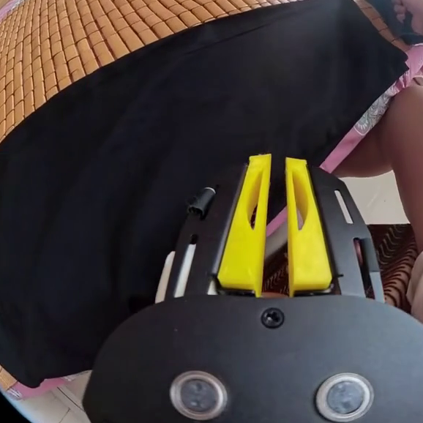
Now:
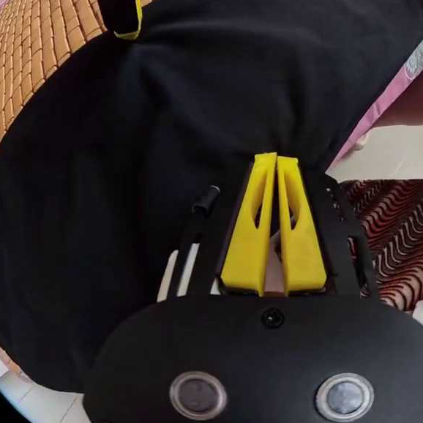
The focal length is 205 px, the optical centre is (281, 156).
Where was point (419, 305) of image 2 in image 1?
hidden
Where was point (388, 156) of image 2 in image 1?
[357, 194]
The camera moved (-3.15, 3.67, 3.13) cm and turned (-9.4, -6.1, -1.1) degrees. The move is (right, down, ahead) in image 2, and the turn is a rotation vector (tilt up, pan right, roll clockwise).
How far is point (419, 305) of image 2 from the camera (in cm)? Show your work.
Same point in image 1: hidden, so can't triangulate
Estimated depth ≈ 17.6 cm
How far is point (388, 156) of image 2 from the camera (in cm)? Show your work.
Same point in image 1: (357, 194)
Lens distortion: too large to triangulate
Estimated depth ≈ 82.2 cm
